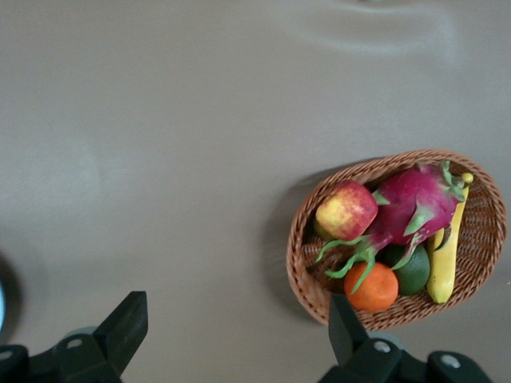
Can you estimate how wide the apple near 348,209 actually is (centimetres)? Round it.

6

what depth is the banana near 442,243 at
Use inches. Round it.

17

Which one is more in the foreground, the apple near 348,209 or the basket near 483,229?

apple

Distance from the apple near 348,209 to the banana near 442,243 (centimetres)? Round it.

17

